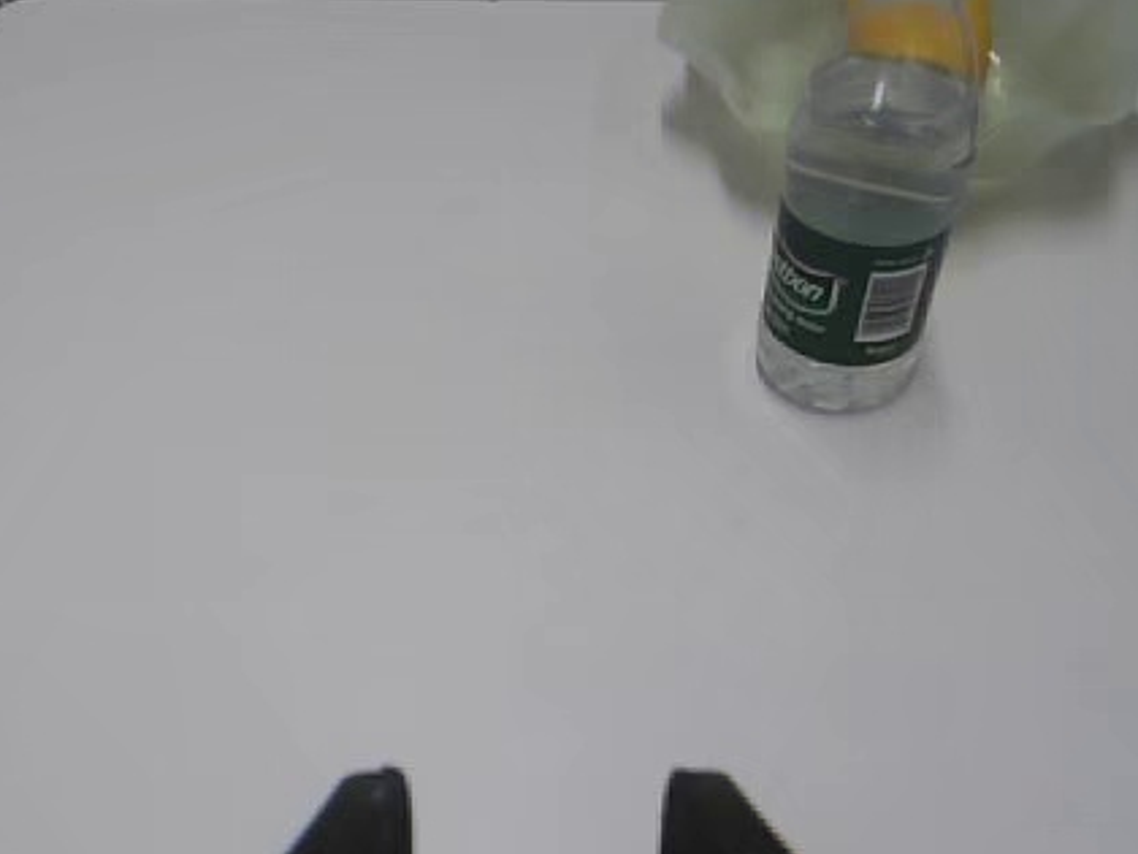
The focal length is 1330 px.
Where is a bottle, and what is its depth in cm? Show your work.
Pixel: (884, 136)
Edges: (790, 141), (969, 171)
Span in the image = √((969 - 790)² + (171 - 141)²) = 181 px
True span ≈ 5.6 cm
Distance from the camera = focal length × true span / span in the image = 1330 × 5.6 / 181 = 41.1 cm
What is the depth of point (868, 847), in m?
0.374
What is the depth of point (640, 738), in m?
0.398
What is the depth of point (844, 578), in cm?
43.7
